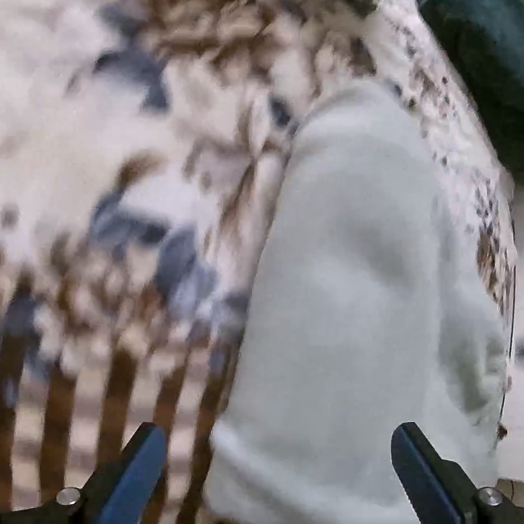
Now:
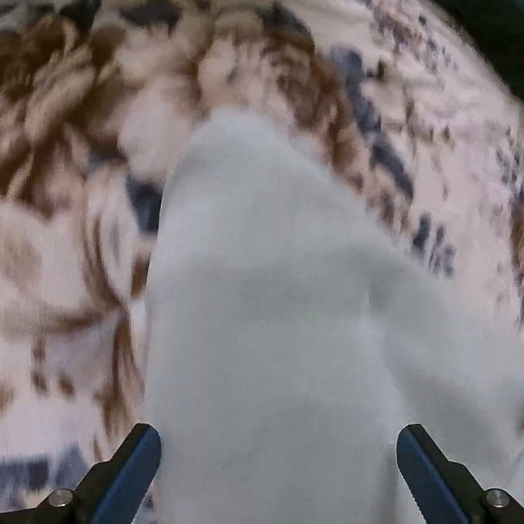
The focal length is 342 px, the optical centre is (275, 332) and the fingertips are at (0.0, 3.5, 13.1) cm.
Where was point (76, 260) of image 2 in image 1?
[235, 116]
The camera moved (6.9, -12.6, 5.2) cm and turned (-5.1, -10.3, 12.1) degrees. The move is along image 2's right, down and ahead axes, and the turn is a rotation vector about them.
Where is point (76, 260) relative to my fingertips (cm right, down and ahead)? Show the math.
In image 1: (235, 116)
Lens distortion: too large to triangulate
Depth ≈ 14.0 cm
Right of the camera ≈ -9.4 cm
Down from the camera ≈ -3.4 cm
Offset = (right, down, depth) - fingertips = (-9.4, -3.4, 14.0) - (0.0, 3.5, 13.1) = (-9.4, -6.9, 0.9) cm
Between the fingers? no
